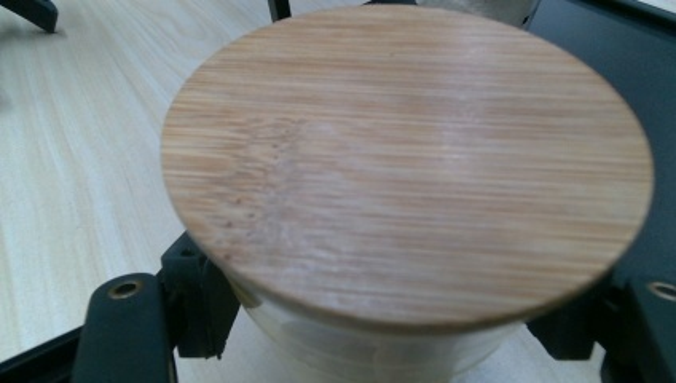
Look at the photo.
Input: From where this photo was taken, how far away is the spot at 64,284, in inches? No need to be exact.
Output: Approximately 6 in.
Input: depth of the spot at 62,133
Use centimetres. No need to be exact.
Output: Somewhere near 20 cm.
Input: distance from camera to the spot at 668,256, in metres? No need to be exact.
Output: I'd say 0.13 m.
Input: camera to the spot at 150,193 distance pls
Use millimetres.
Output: It's roughly 171 mm from the lens.
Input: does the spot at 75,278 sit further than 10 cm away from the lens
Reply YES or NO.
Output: YES
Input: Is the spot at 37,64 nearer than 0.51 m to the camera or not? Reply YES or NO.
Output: YES
